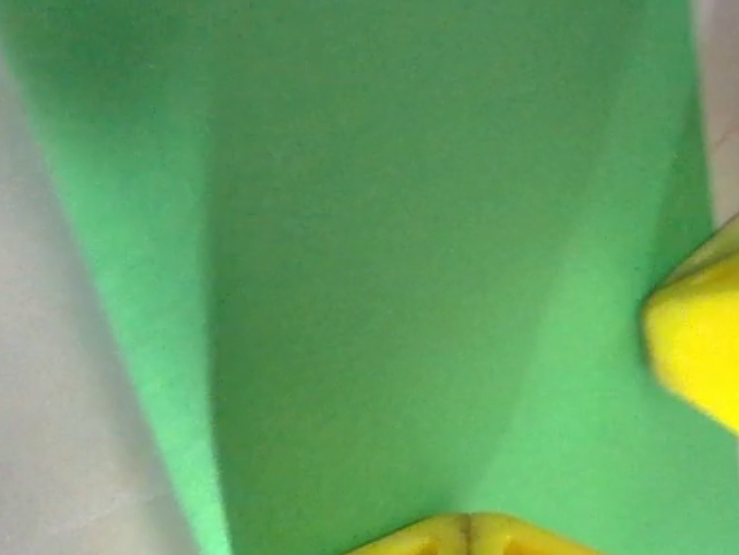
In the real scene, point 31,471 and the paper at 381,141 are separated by 4.9 cm, point to point.
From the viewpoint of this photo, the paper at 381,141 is 8.7 cm away.
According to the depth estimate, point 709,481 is 13.6 cm from the camera.
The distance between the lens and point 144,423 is 7.9 cm.
